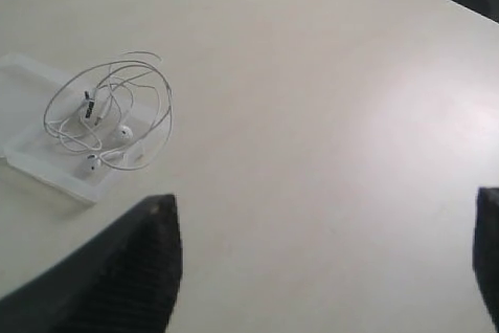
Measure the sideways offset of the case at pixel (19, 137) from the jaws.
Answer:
Left by 26.9 centimetres
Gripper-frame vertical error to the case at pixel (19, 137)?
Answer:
Down by 12.9 centimetres
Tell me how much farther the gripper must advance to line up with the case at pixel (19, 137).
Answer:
31.6 centimetres
